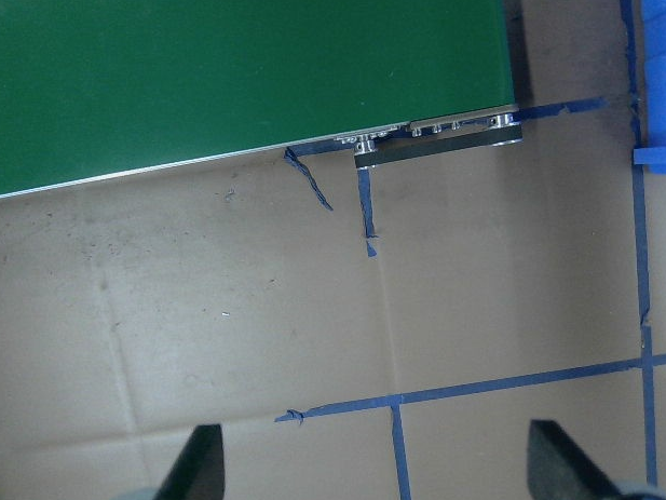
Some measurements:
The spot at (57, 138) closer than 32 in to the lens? yes
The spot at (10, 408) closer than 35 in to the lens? yes
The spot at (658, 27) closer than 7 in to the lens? no
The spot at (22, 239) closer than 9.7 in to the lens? no
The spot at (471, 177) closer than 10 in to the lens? no
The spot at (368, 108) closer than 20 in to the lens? yes
